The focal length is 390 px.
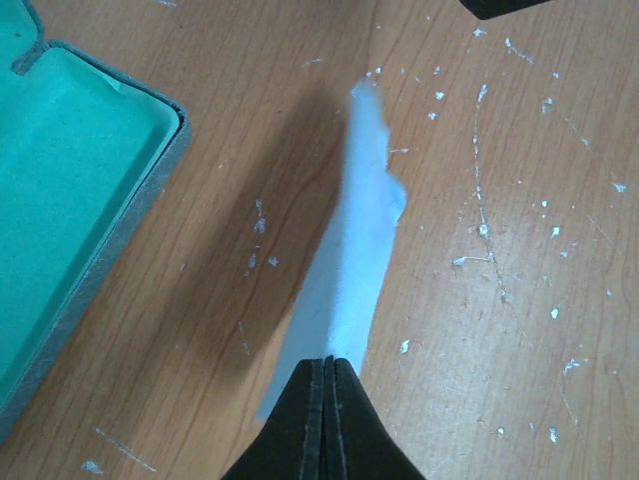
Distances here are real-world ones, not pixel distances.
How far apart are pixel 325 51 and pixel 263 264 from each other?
0.109 metres

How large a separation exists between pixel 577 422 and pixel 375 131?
0.559 ft

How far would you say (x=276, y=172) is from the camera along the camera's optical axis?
7.05 inches

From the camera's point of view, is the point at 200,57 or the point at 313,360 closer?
the point at 313,360

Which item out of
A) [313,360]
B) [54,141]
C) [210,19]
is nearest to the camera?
[313,360]

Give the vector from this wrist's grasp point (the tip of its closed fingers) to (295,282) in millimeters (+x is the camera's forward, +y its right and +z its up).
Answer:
(78, -11, 17)

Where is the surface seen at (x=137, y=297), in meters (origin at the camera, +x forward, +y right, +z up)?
(0.162, -0.075, -0.023)

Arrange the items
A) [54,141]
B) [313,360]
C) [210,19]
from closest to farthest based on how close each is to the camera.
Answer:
[313,360] < [54,141] < [210,19]

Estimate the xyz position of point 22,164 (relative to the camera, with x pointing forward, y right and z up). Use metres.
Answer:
(0.160, -0.122, 0.032)

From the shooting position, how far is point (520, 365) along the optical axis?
0.607 feet

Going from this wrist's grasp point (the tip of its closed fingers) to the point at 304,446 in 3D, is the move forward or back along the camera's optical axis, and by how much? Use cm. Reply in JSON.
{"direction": "back", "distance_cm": 3.7}

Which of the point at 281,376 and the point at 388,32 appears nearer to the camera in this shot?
the point at 281,376

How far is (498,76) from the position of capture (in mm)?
206

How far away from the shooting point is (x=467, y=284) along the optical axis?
186 mm

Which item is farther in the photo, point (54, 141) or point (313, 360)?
point (54, 141)

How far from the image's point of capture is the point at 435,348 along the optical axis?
0.589ft

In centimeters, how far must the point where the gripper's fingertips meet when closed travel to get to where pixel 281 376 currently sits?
7.5

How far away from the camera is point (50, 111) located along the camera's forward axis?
165 millimetres

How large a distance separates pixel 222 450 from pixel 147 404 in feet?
0.117

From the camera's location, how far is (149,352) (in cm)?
16.0

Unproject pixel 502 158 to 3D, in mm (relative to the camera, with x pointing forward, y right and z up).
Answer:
(199, 96, 42)

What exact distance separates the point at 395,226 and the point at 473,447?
0.106 meters

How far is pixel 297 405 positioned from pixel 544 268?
0.565ft

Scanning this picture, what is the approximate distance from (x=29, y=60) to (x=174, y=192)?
74mm

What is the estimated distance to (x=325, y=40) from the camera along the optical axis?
0.192m

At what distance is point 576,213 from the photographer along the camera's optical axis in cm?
20.1

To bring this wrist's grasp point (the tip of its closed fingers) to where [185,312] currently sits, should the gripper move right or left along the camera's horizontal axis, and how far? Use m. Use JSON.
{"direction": "left", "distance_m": 0.057}
